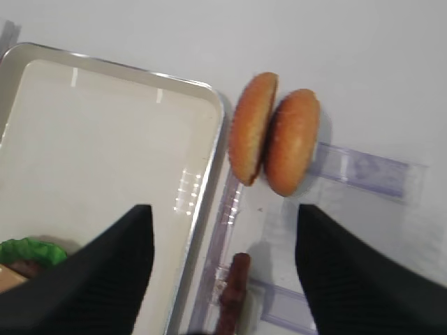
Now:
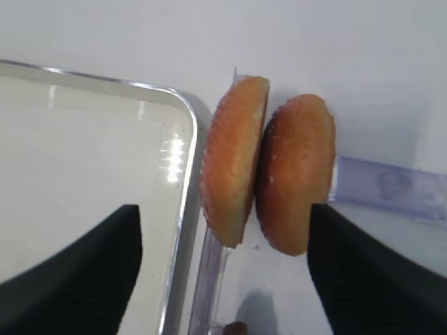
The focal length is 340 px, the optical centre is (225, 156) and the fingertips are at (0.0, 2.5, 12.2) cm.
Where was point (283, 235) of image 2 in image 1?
[282, 179]
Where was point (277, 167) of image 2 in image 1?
[281, 130]
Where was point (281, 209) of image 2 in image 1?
[281, 156]
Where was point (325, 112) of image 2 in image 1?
[314, 99]
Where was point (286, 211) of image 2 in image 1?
[285, 158]
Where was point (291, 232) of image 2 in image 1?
[287, 175]
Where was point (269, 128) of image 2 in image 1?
[277, 108]
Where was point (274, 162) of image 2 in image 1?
[279, 127]
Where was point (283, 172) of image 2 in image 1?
[285, 132]
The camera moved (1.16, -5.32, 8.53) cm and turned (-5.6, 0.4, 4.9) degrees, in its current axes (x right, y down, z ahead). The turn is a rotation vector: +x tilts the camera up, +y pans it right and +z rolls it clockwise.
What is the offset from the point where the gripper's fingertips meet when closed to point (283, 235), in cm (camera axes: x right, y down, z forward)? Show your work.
In image 1: (282, 179)
Lens distortion: small
Corrected for the turn = (282, 179) rotated by (5.6, -0.4, -4.9) degrees = (280, 141)
Parallax in y = 141 - 235 = -94 px
Pixels from centre = 141 - 156 = -15 px
Depth = (focal length · move down - pixels from centre · move ahead) / parallax = (340 · (-5.32) - (-15) · 8.53) / (-94) = (-1808.8 - (-127.95)) / (-94) = -1680.85 / (-94) = 17.9 cm
Right of the camera = (x - centre x) · depth / focal length = (283 - 225) · 17.9 / 340 = 3.1 cm
Down from the camera = (y - centre y) · depth / focal length = (235 - 156) · 17.9 / 340 = 4.2 cm
Offset = (right, down, depth) - fingertips = (3.1, 4.2, 17.9) - (0.0, 2.5, 12.2) = (3.1, 1.7, 5.7) cm
Between the fingers? no
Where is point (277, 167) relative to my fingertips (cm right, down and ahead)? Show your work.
In image 1: (281, 130)
Lens distortion: small
Corrected for the turn = (281, 130) rotated by (5.6, -0.4, -4.9) degrees = (275, 92)
Parallax in y = 92 - 167 = -75 px
Pixels from centre = 92 - 156 = -64 px
Depth = (focal length · move down - pixels from centre · move ahead) / parallax = (340 · (-5.32) - (-64) · 8.53) / (-75) = (-1808.8 - (-545.92)) / (-75) = -1262.88 / (-75) = 16.8 cm
Right of the camera = (x - centre x) · depth / focal length = (277 - 225) · 16.8 / 340 = 2.6 cm
Down from the camera = (y - centre y) · depth / focal length = (167 - 156) · 16.8 / 340 = 0.5 cm
Offset = (right, down, depth) - fingertips = (2.6, 0.5, 16.8) - (0.0, 2.5, 12.2) = (2.6, -2.0, 4.6) cm
Between the fingers? no
